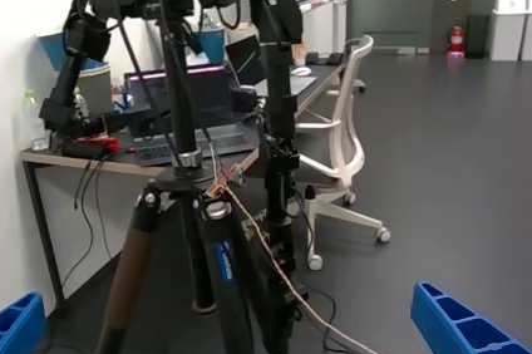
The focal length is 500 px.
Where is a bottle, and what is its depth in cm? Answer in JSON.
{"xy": [39, 139], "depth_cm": 175.7}
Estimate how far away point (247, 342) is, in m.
0.709
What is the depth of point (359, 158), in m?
2.211
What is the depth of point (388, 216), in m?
2.503
